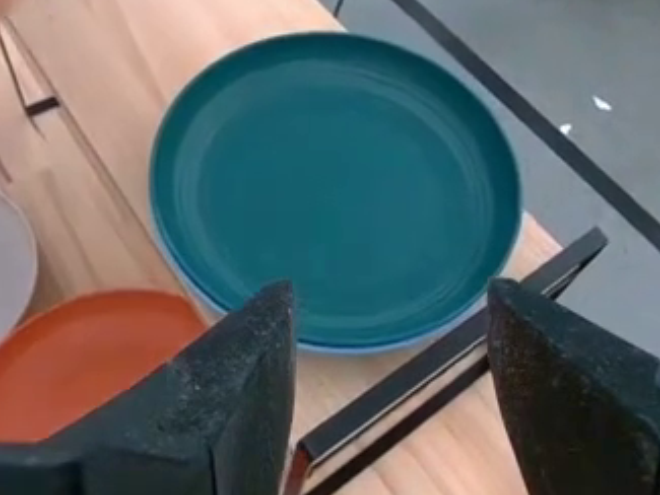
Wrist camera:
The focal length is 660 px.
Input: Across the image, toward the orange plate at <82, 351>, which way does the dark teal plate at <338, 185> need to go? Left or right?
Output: Left
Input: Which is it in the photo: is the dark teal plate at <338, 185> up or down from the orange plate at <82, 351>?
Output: Up
